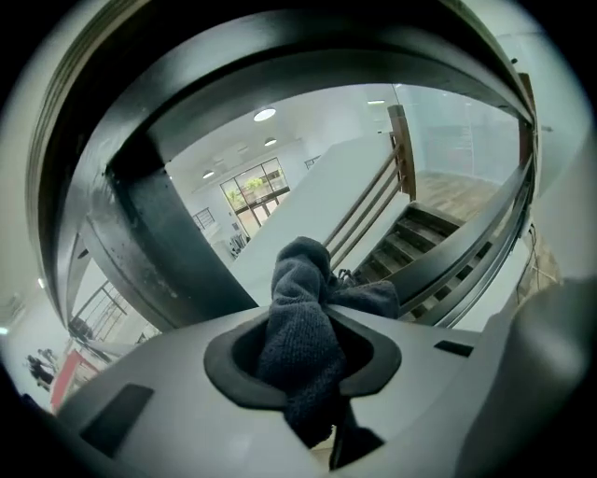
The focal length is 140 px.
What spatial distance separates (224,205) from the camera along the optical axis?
616.8 centimetres

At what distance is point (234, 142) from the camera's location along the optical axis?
4.276 metres

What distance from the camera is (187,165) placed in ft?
13.084

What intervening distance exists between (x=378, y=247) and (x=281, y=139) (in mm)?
5739

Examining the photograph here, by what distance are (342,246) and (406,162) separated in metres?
1.370

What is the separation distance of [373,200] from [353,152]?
619 mm

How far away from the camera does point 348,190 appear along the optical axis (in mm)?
1535

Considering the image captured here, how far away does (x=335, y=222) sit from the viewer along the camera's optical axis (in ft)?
5.463

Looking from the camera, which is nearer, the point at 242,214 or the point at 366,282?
the point at 366,282

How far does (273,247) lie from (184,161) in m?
4.938

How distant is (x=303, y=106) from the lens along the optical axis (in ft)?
9.857

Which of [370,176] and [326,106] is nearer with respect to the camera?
[370,176]

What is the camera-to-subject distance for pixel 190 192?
519.8 centimetres

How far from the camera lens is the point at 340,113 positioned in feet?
7.471

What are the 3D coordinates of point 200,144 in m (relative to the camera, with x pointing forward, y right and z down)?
(3.489, -3.166, -2.960)

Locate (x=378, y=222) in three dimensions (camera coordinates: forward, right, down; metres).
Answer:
(1.734, 1.059, -0.184)

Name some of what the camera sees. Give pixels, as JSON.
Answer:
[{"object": "dark grey cloth", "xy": [303, 317]}]

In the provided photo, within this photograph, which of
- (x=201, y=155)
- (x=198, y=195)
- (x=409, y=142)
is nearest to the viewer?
(x=409, y=142)
